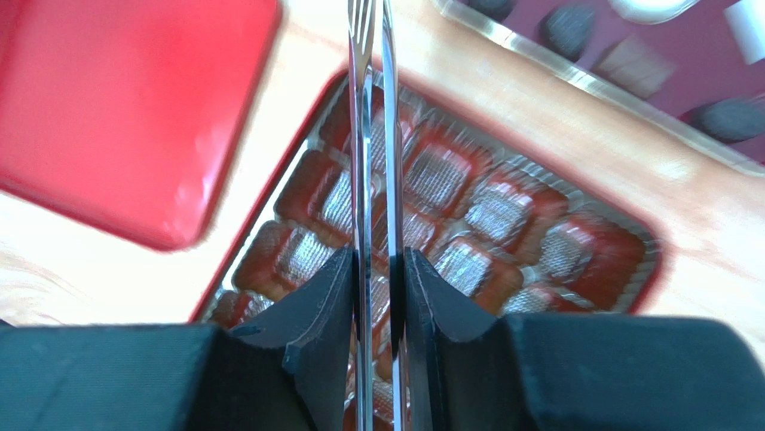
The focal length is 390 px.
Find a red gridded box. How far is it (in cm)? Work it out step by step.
Pixel: (593, 252)
Edge pixels: (548, 232), (630, 278)
Span in the image = √((630 − 548)² + (278 − 232)²) = 94 px
True span ≈ 5.6 cm
Depth = focal length × true span / span in the image = 390 × 5.6 / 94 = 23.2 cm
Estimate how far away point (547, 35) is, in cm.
22.8
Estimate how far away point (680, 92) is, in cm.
22.8
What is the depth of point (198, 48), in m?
0.253
